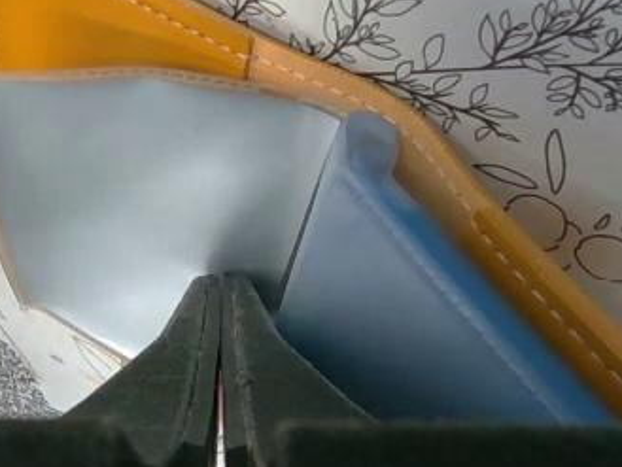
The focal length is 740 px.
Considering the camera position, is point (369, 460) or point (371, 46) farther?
point (371, 46)

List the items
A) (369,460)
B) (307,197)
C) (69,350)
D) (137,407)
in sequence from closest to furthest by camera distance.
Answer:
(369,460) < (137,407) < (307,197) < (69,350)

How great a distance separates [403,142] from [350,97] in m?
0.01

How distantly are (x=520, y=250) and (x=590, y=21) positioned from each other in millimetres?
29

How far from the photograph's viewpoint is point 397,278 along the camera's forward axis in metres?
0.10

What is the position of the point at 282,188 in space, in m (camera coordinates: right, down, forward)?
(-0.005, -0.008, 0.131)

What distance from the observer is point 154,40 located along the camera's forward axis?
0.12m

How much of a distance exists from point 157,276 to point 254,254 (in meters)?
0.03

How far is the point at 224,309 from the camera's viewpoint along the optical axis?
12.4 cm

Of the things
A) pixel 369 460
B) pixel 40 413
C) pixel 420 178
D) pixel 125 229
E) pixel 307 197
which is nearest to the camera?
pixel 369 460

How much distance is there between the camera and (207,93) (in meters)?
0.12

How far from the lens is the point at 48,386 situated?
23.2 cm

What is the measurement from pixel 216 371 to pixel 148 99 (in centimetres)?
5.3

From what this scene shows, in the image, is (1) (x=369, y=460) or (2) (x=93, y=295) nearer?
(1) (x=369, y=460)

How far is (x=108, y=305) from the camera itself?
0.543 ft

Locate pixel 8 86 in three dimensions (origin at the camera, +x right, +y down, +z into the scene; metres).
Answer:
(-0.057, -0.028, 0.134)

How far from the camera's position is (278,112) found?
11.9cm

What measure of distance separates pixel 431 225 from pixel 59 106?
7.6 centimetres

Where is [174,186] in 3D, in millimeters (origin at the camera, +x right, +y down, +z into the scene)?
(-26, -9, 139)

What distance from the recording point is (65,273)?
0.535 ft

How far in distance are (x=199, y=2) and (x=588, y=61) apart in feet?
0.19

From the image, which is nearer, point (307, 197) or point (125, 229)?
point (307, 197)

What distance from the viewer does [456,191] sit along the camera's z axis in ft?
0.33
